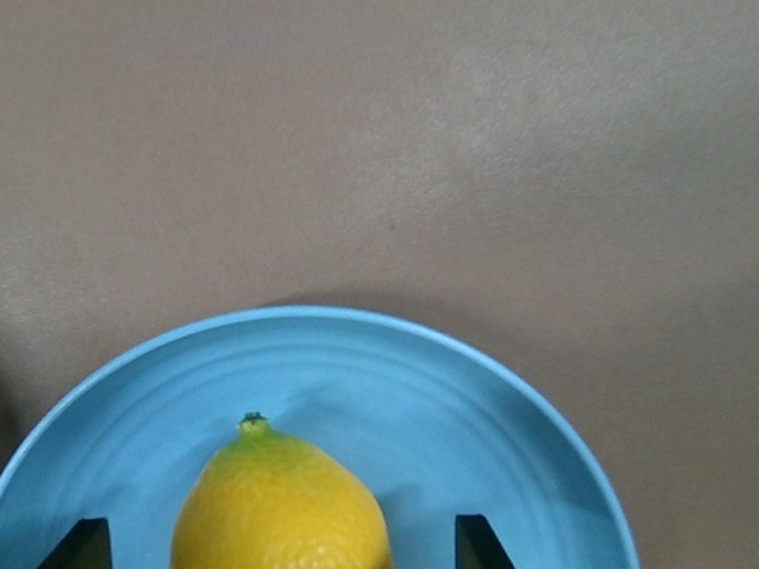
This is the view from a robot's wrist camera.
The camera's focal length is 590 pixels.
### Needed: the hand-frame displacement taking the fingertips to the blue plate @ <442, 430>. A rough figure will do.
Right 5cm, then up 2cm, then forward 1cm

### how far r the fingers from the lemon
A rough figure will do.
Roughly 4cm

